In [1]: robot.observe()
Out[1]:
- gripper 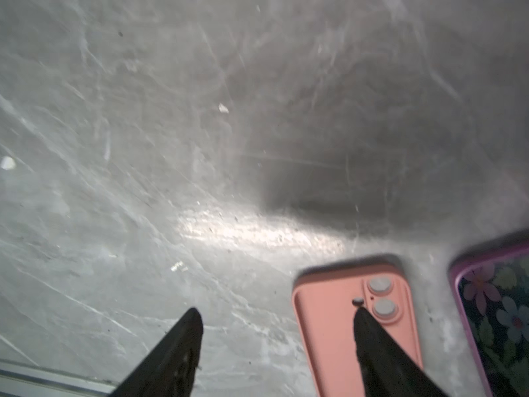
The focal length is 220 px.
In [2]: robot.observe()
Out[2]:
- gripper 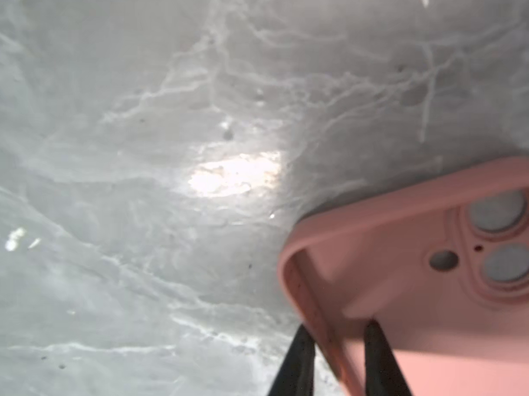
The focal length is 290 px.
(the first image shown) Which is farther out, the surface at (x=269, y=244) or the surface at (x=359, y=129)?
the surface at (x=269, y=244)

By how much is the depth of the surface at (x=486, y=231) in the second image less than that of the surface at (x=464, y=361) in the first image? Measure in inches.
3 inches

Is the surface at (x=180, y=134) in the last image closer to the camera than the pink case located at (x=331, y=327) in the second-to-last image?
yes

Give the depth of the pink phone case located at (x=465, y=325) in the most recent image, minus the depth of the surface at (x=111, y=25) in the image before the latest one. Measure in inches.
-2 inches

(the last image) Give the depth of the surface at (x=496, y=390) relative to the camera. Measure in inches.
roughly 4 inches

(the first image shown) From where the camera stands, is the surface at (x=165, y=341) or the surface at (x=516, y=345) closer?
the surface at (x=165, y=341)

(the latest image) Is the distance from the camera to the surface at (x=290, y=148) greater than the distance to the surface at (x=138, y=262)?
no

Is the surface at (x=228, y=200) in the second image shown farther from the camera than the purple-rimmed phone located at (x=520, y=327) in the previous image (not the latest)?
no

